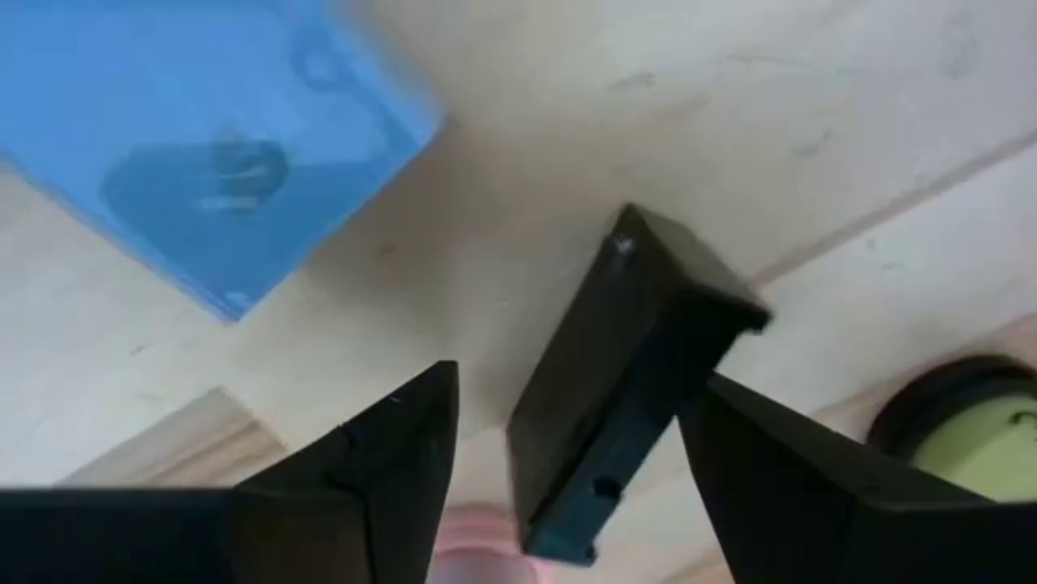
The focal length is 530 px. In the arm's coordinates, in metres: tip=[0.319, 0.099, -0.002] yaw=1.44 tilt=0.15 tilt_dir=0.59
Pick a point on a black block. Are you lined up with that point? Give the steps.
Black block: pixel (624, 391)
Going straight down, the gripper lands at: (569, 385)
Error right in the image ≈ 0.005 m
Error up in the image ≈ 0.013 m
Image right, in the arm's axes = (cos(yaw), sin(yaw)) = (cos(1.44), sin(1.44)) = (0.130, 0.991)
Image up, in the arm's axes = (-sin(yaw), cos(yaw)) = (-0.991, 0.130)
Move = error right × image right + error up × image up = 0.005 × (0.130, 0.991) + 0.013 × (-0.991, 0.130) = (-0.012, 0.007) m
Goal = tip + move = (0.319, 0.099) + (-0.012, 0.007) = (0.307, 0.106) m
Distance to move = √((-0.012)² + 0.007²) = 0.014 m
Lined up (within 0.02 m)? 0.014 < 0.02, so yes
